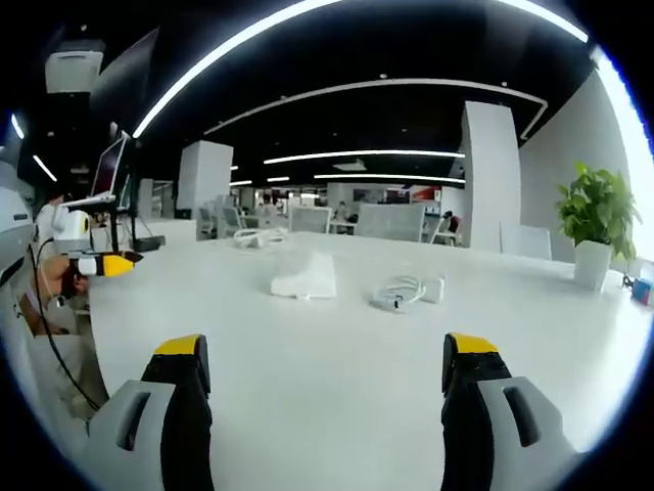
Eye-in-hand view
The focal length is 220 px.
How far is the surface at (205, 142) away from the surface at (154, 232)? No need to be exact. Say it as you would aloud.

Three hundred nine centimetres

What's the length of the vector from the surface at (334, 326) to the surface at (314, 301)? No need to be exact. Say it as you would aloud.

Eight centimetres

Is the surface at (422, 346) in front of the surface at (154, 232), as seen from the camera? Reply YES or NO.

YES

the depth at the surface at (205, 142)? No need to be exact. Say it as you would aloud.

Three hundred sixty-nine centimetres

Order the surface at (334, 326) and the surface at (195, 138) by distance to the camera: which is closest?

The surface at (334, 326)

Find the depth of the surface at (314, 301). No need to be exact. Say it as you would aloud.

Thirty centimetres

